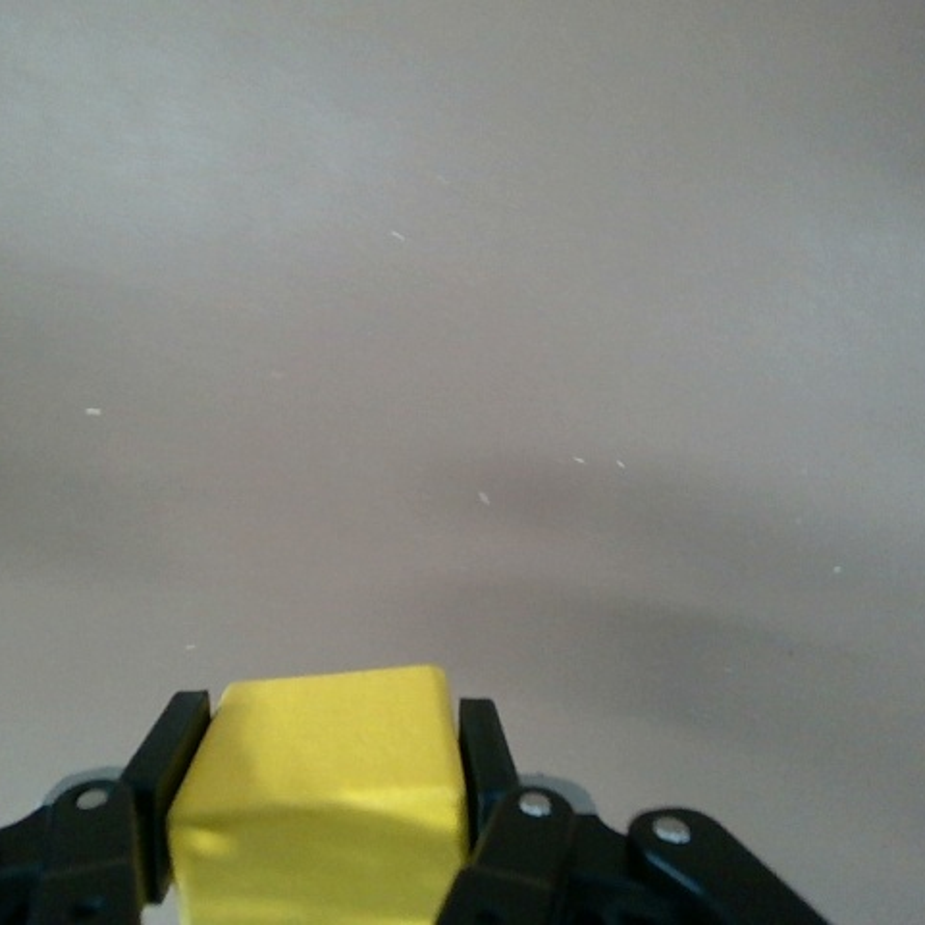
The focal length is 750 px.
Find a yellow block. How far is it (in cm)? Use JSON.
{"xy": [317, 810], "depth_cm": 12.3}
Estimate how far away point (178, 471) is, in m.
0.409
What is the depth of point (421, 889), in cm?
12.7
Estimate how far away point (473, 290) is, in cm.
37.2
